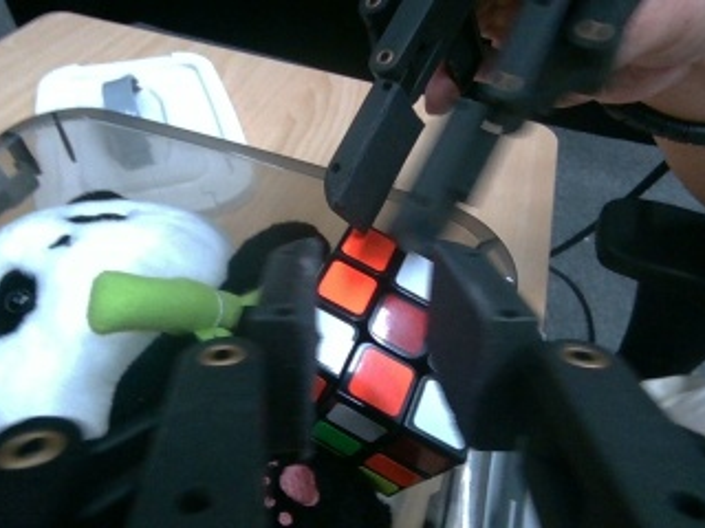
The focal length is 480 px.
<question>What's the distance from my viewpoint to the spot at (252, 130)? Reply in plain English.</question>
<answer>I'd estimate 17.4 in.</answer>
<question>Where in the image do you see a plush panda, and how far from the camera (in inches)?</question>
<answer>(51, 320), 6.6 in</answer>
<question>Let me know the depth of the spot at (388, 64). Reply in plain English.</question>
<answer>Close to 5.7 in.</answer>
